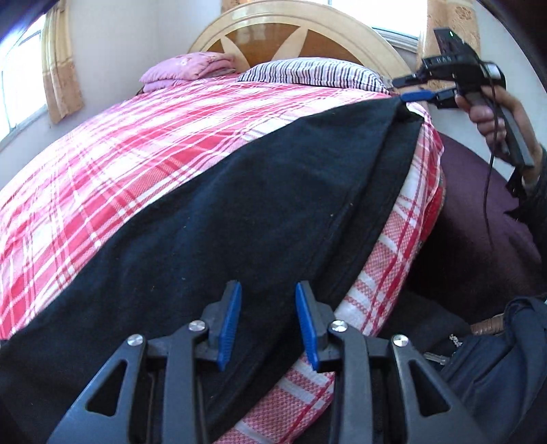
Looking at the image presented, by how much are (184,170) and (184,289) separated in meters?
0.150

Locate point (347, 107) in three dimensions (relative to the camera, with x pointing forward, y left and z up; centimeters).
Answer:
(23.0, -10.9, 16.9)

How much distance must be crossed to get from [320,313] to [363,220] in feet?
0.289

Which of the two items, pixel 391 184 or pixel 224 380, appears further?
pixel 391 184

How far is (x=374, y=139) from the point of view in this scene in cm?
19.0

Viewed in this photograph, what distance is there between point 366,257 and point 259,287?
74 mm

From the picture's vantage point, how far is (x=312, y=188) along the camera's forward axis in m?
0.162

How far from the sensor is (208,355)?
6.5 cm

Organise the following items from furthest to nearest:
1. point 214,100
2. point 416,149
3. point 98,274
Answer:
point 214,100, point 416,149, point 98,274

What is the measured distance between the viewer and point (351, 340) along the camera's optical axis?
0.221 feet

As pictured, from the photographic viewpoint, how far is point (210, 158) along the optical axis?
0.227 m

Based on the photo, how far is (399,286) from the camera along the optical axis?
136mm

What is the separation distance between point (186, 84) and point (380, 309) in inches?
47.00

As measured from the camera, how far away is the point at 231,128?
0.282m

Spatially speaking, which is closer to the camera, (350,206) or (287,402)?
(287,402)

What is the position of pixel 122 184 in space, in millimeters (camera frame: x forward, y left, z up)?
(211, 180, 60)

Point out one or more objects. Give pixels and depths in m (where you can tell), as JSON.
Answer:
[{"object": "red plaid sheet", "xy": [136, 143], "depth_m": 0.306}, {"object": "wooden headboard", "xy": [291, 37]}]

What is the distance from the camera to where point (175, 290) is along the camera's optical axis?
0.120m
